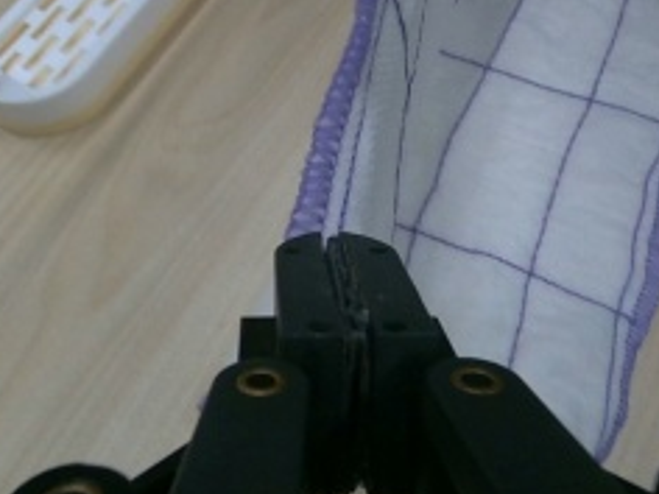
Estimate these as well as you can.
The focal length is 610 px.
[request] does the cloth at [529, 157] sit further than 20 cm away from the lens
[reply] Yes
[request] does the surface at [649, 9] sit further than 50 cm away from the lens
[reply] No
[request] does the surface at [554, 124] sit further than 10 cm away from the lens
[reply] Yes
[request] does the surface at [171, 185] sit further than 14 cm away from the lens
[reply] Yes
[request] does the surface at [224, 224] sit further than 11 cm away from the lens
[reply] Yes
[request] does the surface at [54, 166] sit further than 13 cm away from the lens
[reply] Yes
